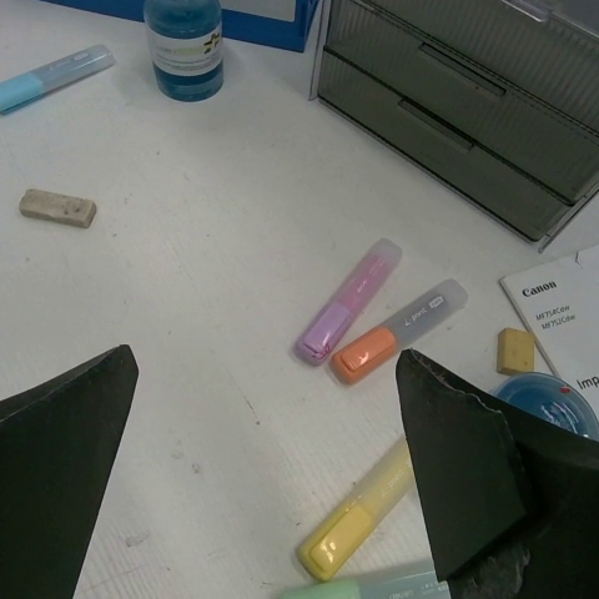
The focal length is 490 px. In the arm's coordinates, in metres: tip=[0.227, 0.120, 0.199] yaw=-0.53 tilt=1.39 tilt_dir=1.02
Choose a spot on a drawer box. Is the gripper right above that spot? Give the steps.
Drawer box: at (444, 150)
Spot straight below the gripper: (248, 471)
Gap right in the picture: about 0.149 m
Gap up in the picture: about 0.247 m
Picture right, in the arm's axes = (cos(yaw), sin(yaw)) = (cos(-0.53), sin(-0.53)) = (0.863, -0.506)
Picture up, in the arm's axes = (-sin(yaw), cos(yaw)) = (0.506, 0.863)
Move = gap right * picture right + gap up * picture up = 0.149 * (0.863, -0.506) + 0.247 * (0.506, 0.863) = (0.254, 0.138) m
Target = tip + move = (0.227, 0.120) + (0.254, 0.138) = (0.481, 0.258) m
Length of the move = sqrt(0.254^2 + 0.138^2) = 0.289 m
Lined up (within 0.02 m)? 0.289 >= 0.02, so no
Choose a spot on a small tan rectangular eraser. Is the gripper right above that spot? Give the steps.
Small tan rectangular eraser: at (70, 211)
Spot straight below the gripper: (248, 471)
Gap right in the picture: about -0.146 m
Gap up in the picture: about 0.187 m
Picture right, in the arm's axes = (cos(yaw), sin(yaw)) = (cos(-0.53), sin(-0.53)) = (0.863, -0.506)
Picture up, in the arm's axes = (-sin(yaw), cos(yaw)) = (0.506, 0.863)
Move = gap right * picture right + gap up * picture up = -0.146 * (0.863, -0.506) + 0.187 * (0.506, 0.863) = (-0.031, 0.235) m
Target = tip + move = (0.227, 0.120) + (-0.031, 0.235) = (0.196, 0.355) m
Length of the move = sqrt((-0.031)^2 + 0.235^2) = 0.237 m
Lined up (within 0.02 m)? 0.237 >= 0.02, so no
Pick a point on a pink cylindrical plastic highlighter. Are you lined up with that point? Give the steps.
Pink cylindrical plastic highlighter: at (365, 281)
Spot straight below the gripper: (248, 471)
Gap right in the picture: about 0.080 m
Gap up in the picture: about 0.134 m
Picture right, in the arm's axes = (cos(yaw), sin(yaw)) = (cos(-0.53), sin(-0.53)) = (0.863, -0.506)
Picture up, in the arm's axes = (-sin(yaw), cos(yaw)) = (0.506, 0.863)
Move = gap right * picture right + gap up * picture up = 0.080 * (0.863, -0.506) + 0.134 * (0.506, 0.863) = (0.137, 0.075) m
Target = tip + move = (0.227, 0.120) + (0.137, 0.075) = (0.364, 0.195) m
Length of the move = sqrt(0.137^2 + 0.075^2) = 0.156 m
Lined up (within 0.02 m)? 0.156 >= 0.02, so no
